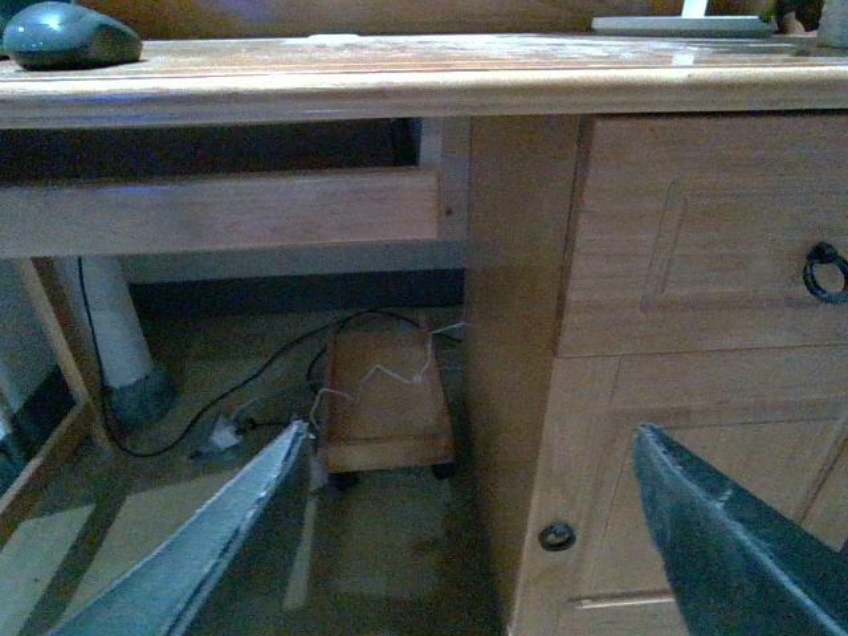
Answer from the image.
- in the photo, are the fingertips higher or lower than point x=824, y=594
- Higher
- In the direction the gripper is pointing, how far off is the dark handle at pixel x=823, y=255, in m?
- Roughly 0.305 meters
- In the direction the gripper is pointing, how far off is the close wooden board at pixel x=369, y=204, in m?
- Roughly 0.262 meters
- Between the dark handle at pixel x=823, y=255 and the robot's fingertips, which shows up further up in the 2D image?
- The dark handle at pixel x=823, y=255
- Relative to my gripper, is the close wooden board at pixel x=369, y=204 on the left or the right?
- Left
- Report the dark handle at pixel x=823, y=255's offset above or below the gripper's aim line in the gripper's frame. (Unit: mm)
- 87 millimeters down
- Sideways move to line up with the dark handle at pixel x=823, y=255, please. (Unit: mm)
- 302 millimeters to the right
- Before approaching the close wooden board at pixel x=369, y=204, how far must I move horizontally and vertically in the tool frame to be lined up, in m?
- 0.045 meters to the left, 0.036 meters down
